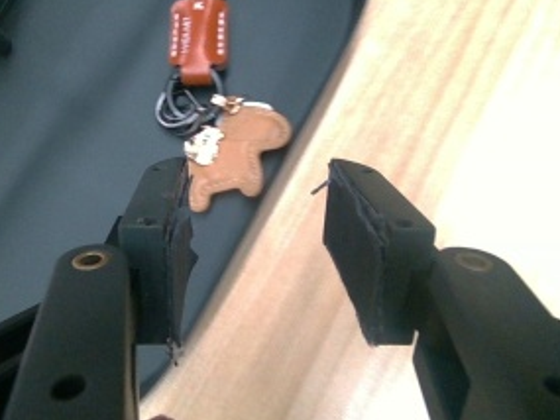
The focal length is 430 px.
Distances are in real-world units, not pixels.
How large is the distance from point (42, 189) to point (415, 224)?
16.9 cm

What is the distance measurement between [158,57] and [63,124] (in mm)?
54

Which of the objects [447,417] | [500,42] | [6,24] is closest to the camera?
[447,417]

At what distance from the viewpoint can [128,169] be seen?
0.622ft

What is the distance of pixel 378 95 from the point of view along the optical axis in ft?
0.676

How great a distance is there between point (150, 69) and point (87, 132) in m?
0.042

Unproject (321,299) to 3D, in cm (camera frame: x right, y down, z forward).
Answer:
(1.8, 4.0, 19.6)

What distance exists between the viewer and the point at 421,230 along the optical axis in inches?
3.13

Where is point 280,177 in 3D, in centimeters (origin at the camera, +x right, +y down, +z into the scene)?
(0.0, -1.5, 19.8)

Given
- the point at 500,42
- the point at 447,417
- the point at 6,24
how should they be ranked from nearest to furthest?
the point at 447,417, the point at 6,24, the point at 500,42

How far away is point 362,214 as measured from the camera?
9.0 centimetres

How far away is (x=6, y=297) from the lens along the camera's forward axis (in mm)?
180

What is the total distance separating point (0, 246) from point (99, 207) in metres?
0.048

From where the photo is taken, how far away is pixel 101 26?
0.192 meters

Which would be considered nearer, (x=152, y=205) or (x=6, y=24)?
(x=152, y=205)

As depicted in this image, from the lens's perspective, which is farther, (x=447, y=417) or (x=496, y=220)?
(x=496, y=220)

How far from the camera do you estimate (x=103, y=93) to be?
7.49 inches

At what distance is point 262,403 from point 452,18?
0.661 ft

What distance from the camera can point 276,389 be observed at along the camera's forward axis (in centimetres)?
19.1

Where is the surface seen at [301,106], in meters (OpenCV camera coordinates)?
(0.010, -0.048, 0.201)

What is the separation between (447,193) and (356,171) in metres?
0.118

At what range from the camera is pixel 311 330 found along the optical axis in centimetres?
19.5

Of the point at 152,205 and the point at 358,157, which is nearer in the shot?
the point at 152,205
